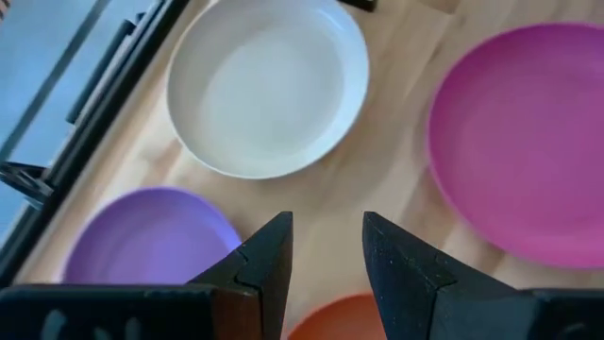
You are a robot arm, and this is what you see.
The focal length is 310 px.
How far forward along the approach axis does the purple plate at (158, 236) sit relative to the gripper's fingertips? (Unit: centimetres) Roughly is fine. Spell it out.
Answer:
Seventeen centimetres
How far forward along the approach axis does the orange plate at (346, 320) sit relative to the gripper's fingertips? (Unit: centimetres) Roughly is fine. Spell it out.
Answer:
Ten centimetres
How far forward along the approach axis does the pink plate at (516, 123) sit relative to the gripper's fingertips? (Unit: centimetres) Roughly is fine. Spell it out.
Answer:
Seventeen centimetres
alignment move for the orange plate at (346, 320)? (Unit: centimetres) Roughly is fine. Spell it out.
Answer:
Right by two centimetres; down by fifteen centimetres
